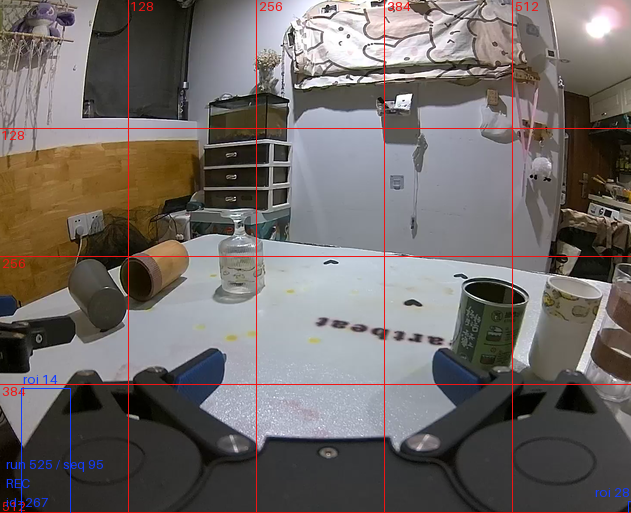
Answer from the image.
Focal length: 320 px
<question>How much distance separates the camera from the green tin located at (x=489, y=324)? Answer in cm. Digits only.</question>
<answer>26.2</answer>
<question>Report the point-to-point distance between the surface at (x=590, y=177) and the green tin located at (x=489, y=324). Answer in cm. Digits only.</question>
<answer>328.7</answer>
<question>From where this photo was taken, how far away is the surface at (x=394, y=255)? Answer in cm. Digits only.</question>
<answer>67.3</answer>
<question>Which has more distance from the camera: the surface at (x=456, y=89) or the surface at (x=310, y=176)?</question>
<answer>surface at (x=310, y=176)</answer>
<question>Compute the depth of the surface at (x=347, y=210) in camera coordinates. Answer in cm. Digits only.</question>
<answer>132.4</answer>
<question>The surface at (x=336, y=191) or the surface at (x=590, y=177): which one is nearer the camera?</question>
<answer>surface at (x=336, y=191)</answer>
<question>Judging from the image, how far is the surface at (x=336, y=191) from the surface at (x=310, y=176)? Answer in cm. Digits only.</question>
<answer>12.9</answer>
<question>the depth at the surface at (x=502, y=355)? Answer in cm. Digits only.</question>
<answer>26.6</answer>
